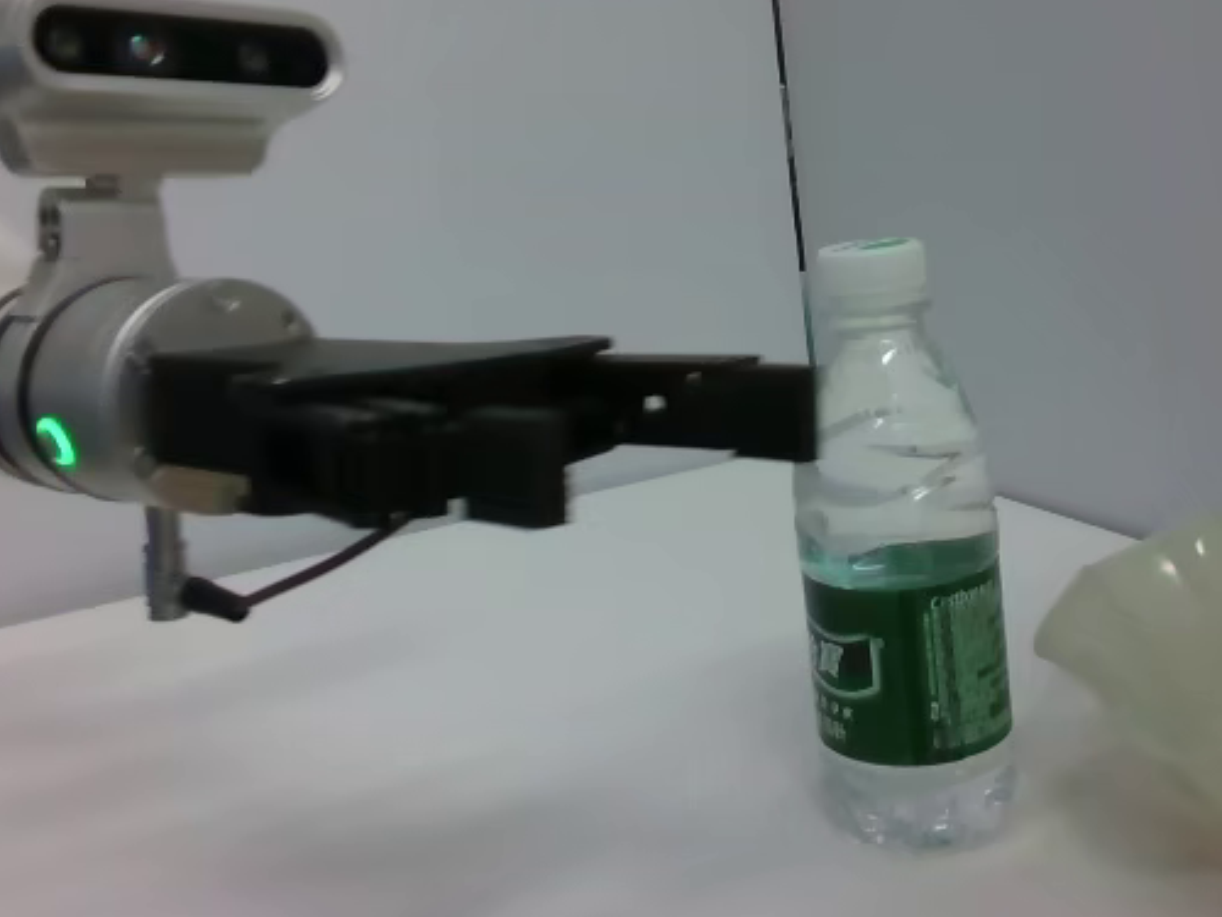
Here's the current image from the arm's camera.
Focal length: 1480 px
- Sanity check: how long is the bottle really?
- 178 millimeters
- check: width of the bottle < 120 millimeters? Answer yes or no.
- yes
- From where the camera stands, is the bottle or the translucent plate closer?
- the bottle
